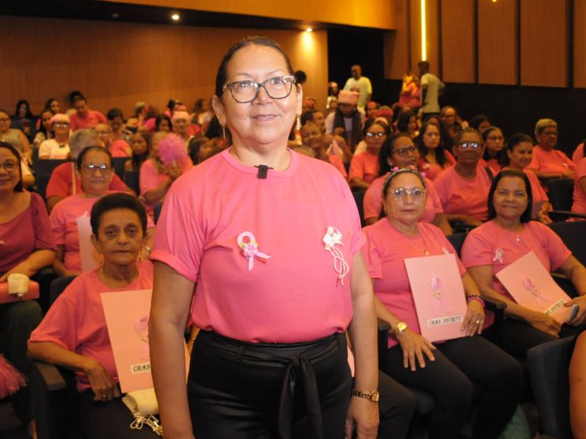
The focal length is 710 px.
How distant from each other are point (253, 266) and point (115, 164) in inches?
243

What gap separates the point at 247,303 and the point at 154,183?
424 centimetres

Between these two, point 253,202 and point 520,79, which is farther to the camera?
point 520,79

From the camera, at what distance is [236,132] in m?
1.68

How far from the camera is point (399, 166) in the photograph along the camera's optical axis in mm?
5128

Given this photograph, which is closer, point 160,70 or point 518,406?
point 518,406

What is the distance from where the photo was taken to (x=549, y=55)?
436 inches

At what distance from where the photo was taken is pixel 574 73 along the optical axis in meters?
10.7

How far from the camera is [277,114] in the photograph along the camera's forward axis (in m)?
1.64

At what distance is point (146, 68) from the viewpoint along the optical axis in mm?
15138

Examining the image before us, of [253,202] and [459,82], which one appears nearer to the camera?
[253,202]

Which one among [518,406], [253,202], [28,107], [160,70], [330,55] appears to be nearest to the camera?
[253,202]

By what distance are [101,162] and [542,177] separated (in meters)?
4.36

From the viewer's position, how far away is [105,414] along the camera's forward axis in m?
2.58

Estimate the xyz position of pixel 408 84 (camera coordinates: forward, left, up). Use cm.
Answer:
(1350, -217, 255)

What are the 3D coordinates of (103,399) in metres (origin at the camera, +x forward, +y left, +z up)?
(2.63, 0.70, -0.67)

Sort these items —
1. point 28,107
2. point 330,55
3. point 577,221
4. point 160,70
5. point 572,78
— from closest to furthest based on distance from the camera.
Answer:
point 577,221 → point 572,78 → point 28,107 → point 160,70 → point 330,55

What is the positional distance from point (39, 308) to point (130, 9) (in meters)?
9.42

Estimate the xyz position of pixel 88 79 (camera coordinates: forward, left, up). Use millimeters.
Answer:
(14379, 4124, 2833)

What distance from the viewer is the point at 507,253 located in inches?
150

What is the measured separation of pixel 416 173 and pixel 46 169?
15.0 ft

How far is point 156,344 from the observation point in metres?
1.65

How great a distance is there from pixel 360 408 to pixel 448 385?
127 cm
